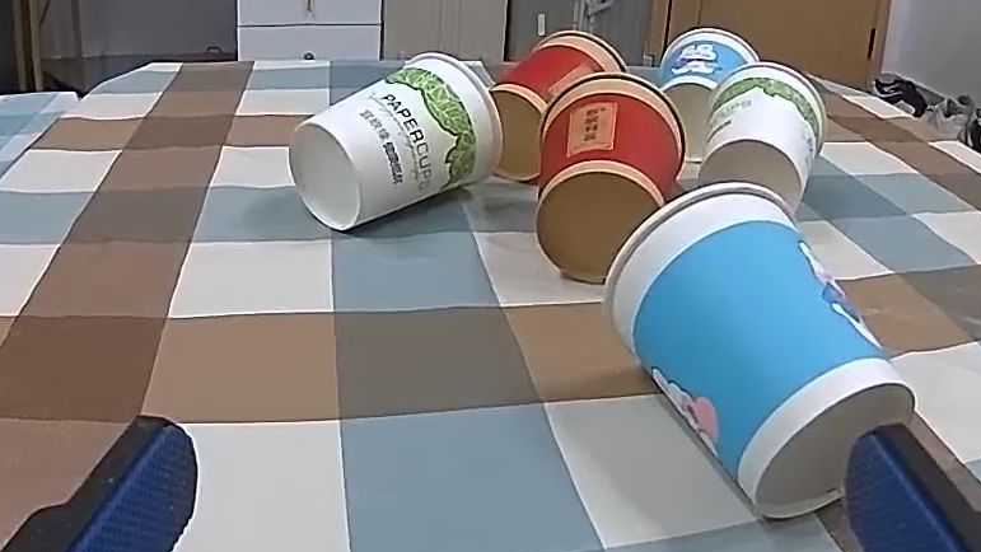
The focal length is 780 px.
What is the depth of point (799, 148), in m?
0.373
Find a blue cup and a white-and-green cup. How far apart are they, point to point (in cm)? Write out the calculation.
Blue cup: at (719, 298), depth ≈ 21.1 cm
White-and-green cup: at (423, 131), depth ≈ 35.4 cm
Gap in the image plane ≈ 11.5 cm
Depth gap = 35.4 − 21.1 = 14.3 cm
Distance = √(gap in the image plane² + depth gap²) = √(11.5² + 14.3²) = 18.4 cm
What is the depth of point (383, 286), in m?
0.313
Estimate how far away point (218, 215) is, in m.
0.359
